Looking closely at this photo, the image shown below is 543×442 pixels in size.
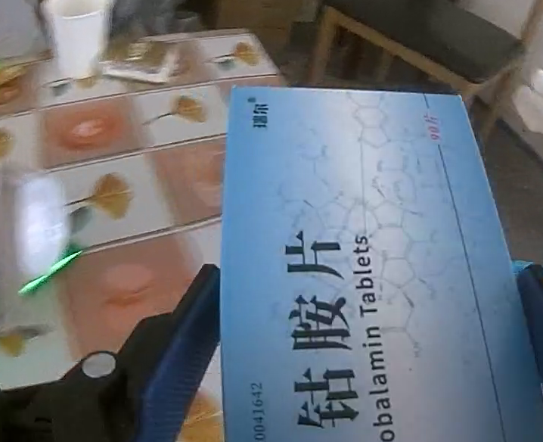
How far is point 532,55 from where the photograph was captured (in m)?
1.199

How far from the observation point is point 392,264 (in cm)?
10.2

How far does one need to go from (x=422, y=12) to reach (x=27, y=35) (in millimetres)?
1180

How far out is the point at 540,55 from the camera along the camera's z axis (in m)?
1.170

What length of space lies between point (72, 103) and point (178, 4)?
923 mm

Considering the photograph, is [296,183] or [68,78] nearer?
[296,183]

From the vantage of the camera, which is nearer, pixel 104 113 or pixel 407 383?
pixel 407 383

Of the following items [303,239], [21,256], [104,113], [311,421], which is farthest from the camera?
[104,113]

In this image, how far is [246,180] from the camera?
11.2 centimetres

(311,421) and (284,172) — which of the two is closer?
(311,421)

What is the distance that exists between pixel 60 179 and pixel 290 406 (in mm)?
332

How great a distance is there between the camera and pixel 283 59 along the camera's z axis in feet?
4.846

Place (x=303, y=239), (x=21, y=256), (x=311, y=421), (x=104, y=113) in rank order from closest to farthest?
(x=311, y=421)
(x=303, y=239)
(x=21, y=256)
(x=104, y=113)

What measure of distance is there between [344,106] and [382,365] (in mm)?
71

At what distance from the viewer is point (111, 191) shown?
0.359 m

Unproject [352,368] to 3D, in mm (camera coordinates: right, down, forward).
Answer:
(15, 30, 90)

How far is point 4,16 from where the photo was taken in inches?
45.72

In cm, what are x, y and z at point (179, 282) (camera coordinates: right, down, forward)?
(-6.2, 4.2, 30.8)

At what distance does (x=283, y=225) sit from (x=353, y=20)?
0.864 meters

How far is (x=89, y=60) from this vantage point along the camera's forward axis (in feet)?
1.469

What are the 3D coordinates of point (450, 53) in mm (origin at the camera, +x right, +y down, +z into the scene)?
(332, -314, 787)

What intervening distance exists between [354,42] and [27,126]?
119.5 cm

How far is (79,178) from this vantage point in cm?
36.3
